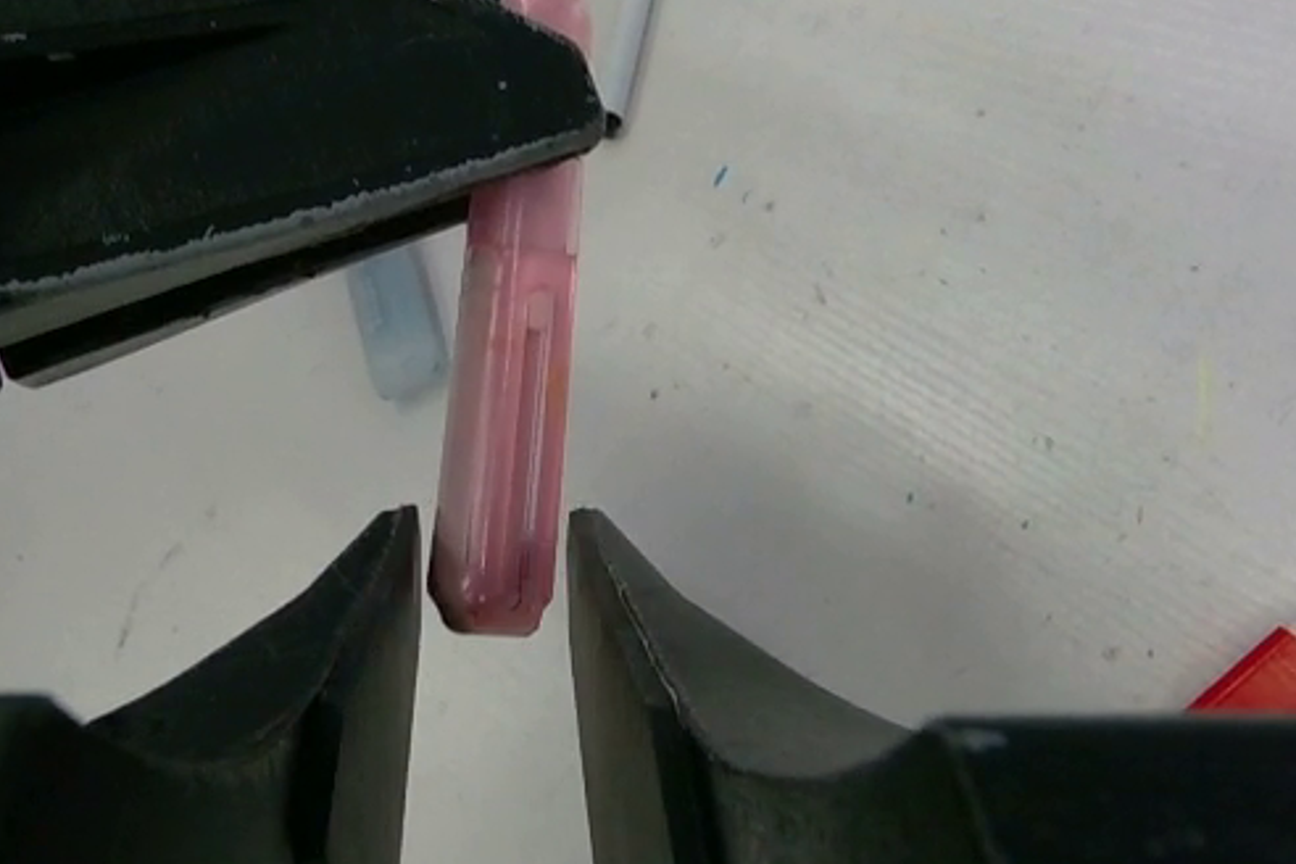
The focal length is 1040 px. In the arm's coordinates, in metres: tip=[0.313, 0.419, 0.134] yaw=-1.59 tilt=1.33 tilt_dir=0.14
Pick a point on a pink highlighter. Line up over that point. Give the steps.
Pink highlighter: at (507, 428)
Going straight down, the gripper lands at: (490, 491)
Error right in the picture ~ 0.015 m
Error up in the picture ~ 0.000 m
Picture right, in the arm's axes = (cos(yaw), sin(yaw)) = (cos(-1.59), sin(-1.59)) = (-0.019, -1.000)
Picture up, in the arm's axes = (-sin(yaw), cos(yaw)) = (1.000, -0.019)
Move = error right * picture right + error up * picture up = 0.015 * (-0.019, -1.000) + 0.000 * (1.000, -0.019) = (0.000, -0.015) m
Goal = tip + move = (0.313, 0.419) + (0.000, -0.015) = (0.313, 0.404) m
Distance to move = sqrt(0.000**2 + (-0.015)**2) = 0.015 m
Lined up before moving (within 0.02 m)? 0.015 < 0.02, so yes
